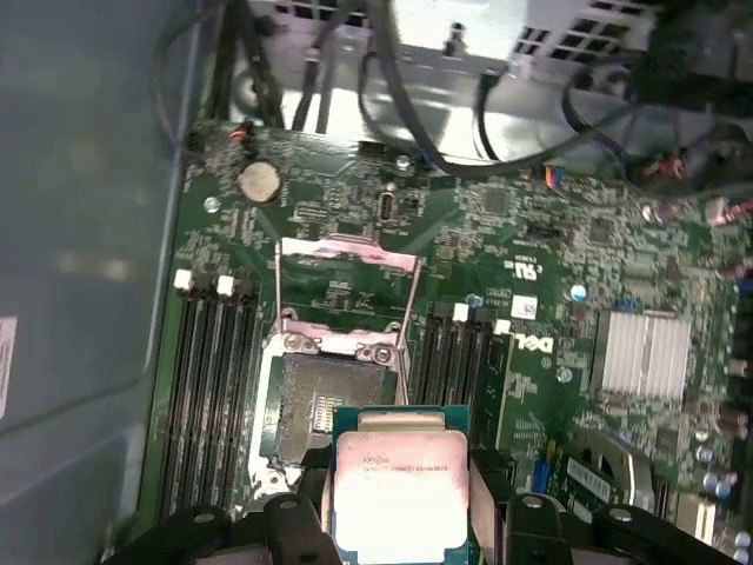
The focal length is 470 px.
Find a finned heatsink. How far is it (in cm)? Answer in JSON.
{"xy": [640, 354], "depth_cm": 23.6}
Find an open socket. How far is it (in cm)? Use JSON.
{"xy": [318, 399], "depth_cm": 23.9}
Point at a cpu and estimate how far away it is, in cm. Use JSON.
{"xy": [401, 496], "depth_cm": 14.3}
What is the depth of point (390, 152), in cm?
24.5
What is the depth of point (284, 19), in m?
0.251
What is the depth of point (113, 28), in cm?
16.1
